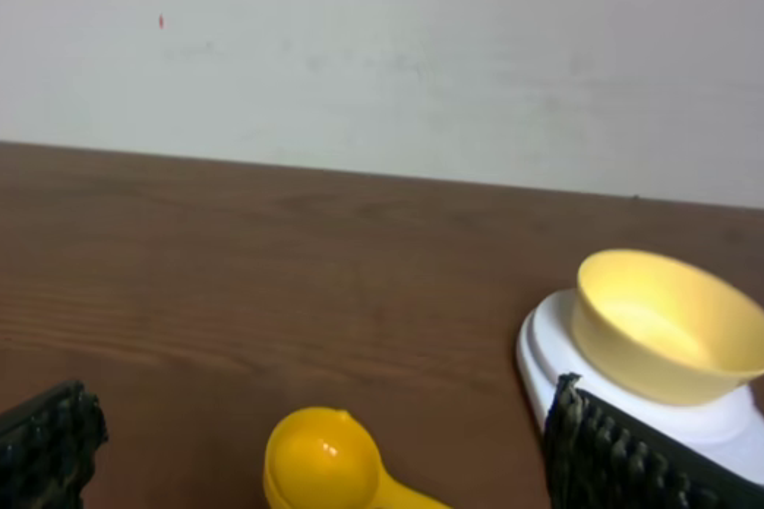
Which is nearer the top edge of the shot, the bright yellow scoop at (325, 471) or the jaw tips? The jaw tips.
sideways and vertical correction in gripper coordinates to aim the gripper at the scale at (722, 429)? Right 24.4 cm / down 15.8 cm.
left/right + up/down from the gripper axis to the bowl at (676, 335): Right 25.4 cm / down 13.7 cm.
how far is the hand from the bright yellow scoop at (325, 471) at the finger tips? Roughly 20.2 cm.
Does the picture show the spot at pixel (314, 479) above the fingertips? No.
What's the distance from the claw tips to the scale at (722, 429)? Roughly 32.4 cm.
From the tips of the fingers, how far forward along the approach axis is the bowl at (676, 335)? Roughly 20.9 cm.
